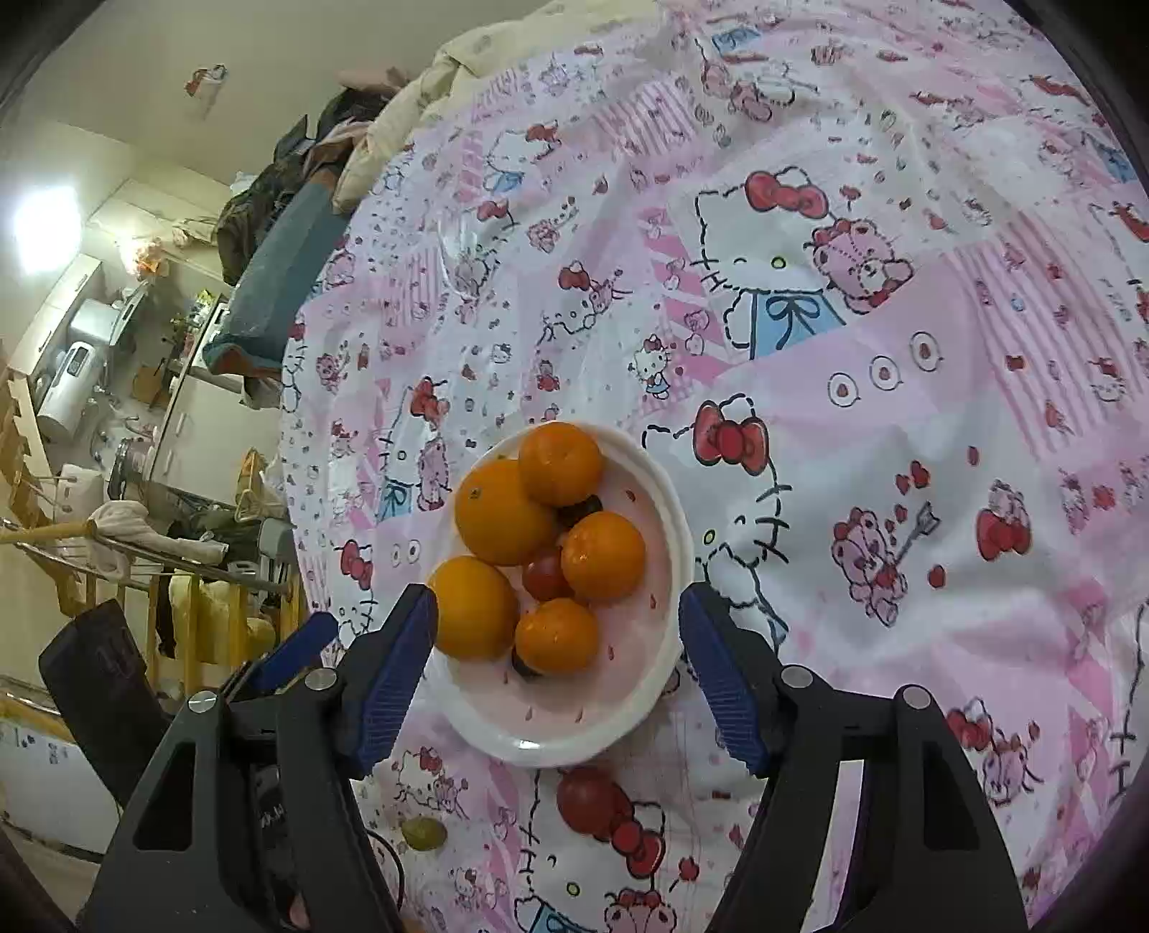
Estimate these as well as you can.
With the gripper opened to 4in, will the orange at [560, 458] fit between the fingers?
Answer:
Yes.
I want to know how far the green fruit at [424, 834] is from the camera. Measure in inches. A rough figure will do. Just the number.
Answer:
9
